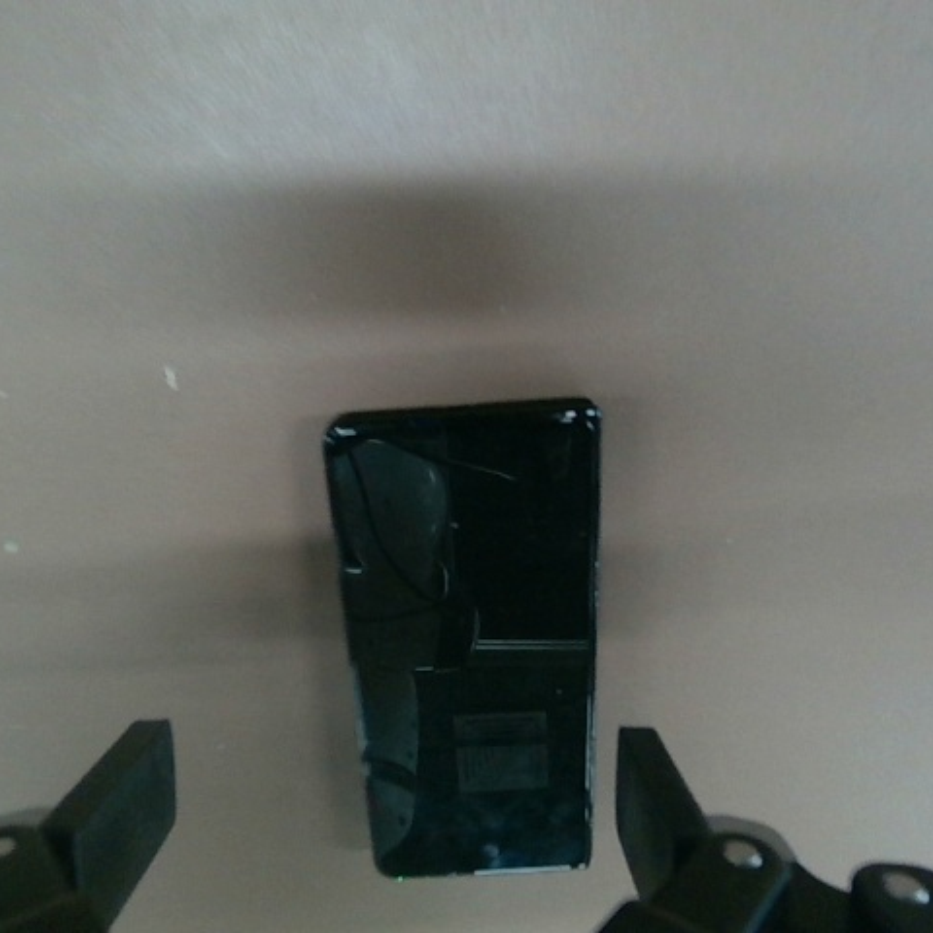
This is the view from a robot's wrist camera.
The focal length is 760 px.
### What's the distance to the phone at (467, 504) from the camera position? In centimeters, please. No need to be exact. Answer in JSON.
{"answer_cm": 20}

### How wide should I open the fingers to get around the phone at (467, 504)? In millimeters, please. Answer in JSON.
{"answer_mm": 69}

